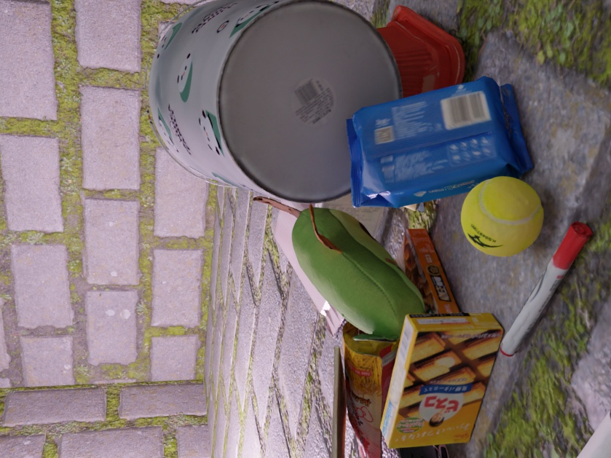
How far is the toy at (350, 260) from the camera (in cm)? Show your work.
Endpoints: (267, 197), (391, 342)
Actual span ≈ 20.9 cm
Span in pixels = √((391 − 267)² + (342 − 197)²) = 191 px
Focal length ≈ 670 px
Depth = focal length × actual span ÷ span in pixels = 670 × 20.9 ÷ 191 = 73.3 cm
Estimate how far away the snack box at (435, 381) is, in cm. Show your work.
Endpoints: (456, 314), (427, 445)
Actual span ≈ 12.7 cm
Span in pixels = √((456 − 427)² + (445 − 314)²) = 134 px
Depth = focal length × actual span ÷ span in pixels = 670 × 12.7 ÷ 134 = 63.5 cm
